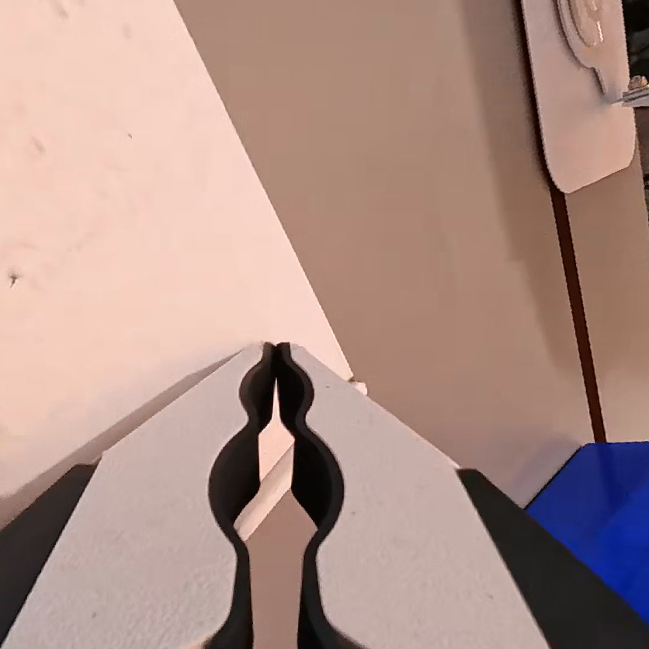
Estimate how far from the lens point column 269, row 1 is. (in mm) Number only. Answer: 242
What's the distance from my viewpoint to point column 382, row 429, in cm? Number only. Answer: 10.2
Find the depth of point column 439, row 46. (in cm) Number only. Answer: 32.6
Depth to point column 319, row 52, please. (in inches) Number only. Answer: 10.2
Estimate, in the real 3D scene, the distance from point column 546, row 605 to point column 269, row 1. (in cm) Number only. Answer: 22.9
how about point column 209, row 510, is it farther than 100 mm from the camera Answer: no
